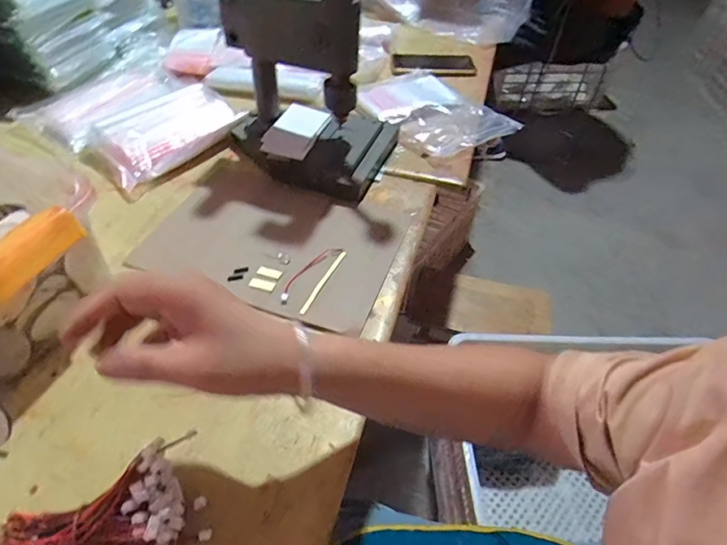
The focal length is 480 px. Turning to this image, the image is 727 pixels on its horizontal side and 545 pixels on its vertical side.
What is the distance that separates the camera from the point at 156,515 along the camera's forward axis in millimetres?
324

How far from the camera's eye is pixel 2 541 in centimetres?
32.7

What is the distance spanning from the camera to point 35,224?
37.4cm

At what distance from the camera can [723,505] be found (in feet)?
0.74

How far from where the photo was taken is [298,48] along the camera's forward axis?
58.8 centimetres

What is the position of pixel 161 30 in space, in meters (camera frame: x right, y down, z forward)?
(-0.400, -0.478, 0.945)

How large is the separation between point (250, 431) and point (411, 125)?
1.760 feet

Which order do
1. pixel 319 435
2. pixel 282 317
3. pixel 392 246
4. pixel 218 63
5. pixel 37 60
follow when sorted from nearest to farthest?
pixel 319 435 < pixel 282 317 < pixel 392 246 < pixel 37 60 < pixel 218 63

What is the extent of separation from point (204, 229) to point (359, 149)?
0.23m

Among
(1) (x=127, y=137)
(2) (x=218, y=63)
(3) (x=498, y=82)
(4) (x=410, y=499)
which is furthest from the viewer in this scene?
(3) (x=498, y=82)

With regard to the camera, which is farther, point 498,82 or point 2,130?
point 498,82

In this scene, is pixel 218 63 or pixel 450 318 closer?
pixel 218 63

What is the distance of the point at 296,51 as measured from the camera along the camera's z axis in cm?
59.3

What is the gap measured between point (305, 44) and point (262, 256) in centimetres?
26.5

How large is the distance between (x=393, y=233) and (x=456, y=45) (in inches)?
25.01

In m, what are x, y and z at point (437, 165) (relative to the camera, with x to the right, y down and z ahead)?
(0.108, -0.156, 0.696)

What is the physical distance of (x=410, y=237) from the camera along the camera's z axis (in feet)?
1.93

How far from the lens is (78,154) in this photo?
68.3cm

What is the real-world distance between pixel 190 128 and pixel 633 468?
0.65 metres

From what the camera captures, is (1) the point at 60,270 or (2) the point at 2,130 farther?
(2) the point at 2,130

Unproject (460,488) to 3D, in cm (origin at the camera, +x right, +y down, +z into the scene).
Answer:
(19.0, 42.1, 93.2)

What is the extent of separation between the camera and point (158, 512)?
326mm

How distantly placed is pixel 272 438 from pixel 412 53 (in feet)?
2.85
